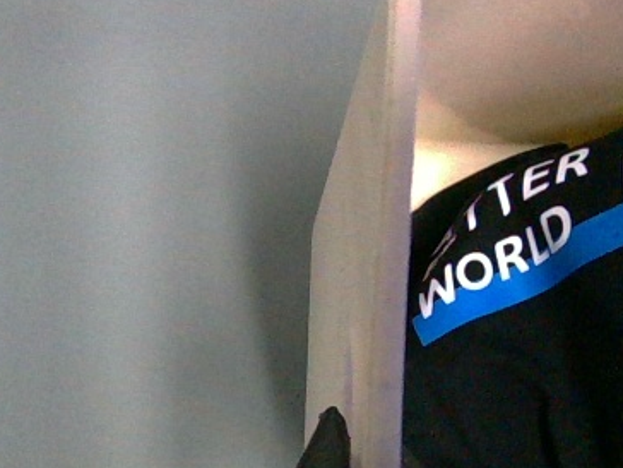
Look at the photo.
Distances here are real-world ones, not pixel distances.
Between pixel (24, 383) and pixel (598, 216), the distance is 325 millimetres.
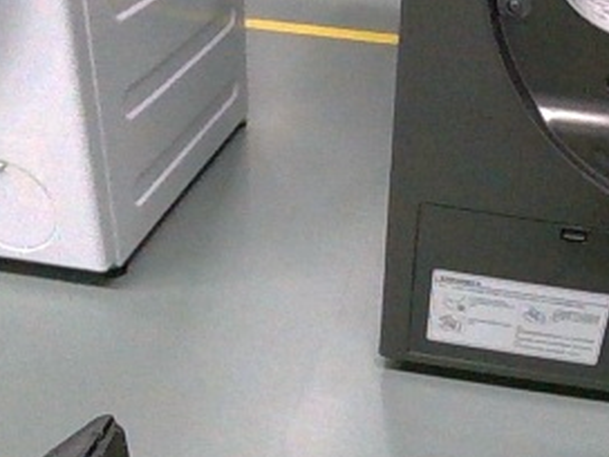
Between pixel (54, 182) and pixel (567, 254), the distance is 579 millimetres.
